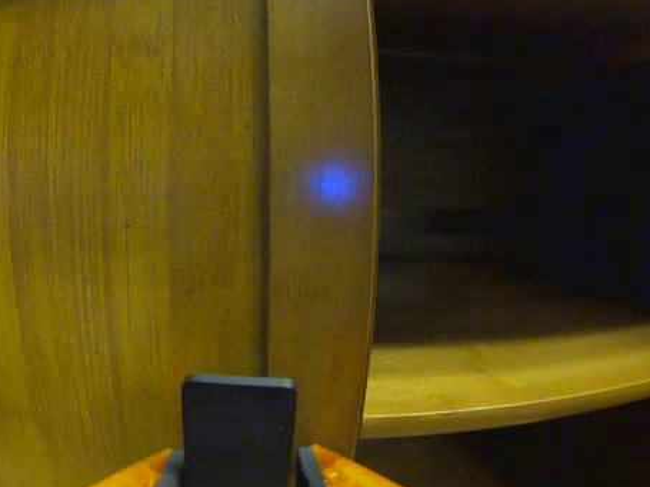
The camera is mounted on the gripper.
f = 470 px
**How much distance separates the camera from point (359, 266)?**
About 147 millimetres.

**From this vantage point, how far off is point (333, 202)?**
About 142 millimetres.

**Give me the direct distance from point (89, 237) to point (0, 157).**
About 48 millimetres.

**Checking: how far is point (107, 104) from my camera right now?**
About 130 millimetres.

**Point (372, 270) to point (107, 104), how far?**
About 106 millimetres.

